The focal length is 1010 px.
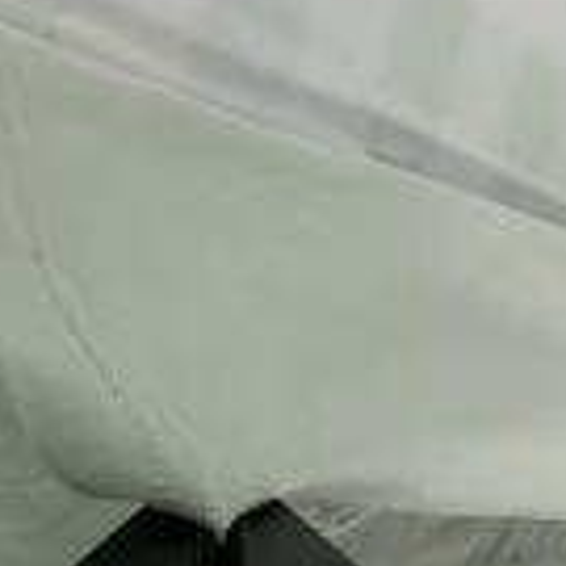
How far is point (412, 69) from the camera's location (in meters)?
0.325

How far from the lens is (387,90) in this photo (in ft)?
1.044

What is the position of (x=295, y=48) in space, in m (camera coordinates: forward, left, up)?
(0.283, -0.003, 0.065)

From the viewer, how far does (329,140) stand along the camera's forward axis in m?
0.303

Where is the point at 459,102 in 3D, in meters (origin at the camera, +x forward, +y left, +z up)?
(0.349, -0.059, 0.061)

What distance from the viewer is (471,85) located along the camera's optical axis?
1.155 feet

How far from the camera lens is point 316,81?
0.961ft

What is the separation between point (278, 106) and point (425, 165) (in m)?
0.076

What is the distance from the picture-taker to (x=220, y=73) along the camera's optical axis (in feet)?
0.867

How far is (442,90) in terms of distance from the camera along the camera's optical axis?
34.0 centimetres

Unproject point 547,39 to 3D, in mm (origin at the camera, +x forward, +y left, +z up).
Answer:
(382, -97, 89)

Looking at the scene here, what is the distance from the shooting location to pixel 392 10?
31.1 centimetres

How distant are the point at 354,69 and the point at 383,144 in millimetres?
29

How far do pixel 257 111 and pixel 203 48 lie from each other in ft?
0.089

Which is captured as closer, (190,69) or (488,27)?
(190,69)

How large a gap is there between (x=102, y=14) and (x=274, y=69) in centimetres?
6.0

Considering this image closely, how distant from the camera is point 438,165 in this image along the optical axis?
13.65 inches
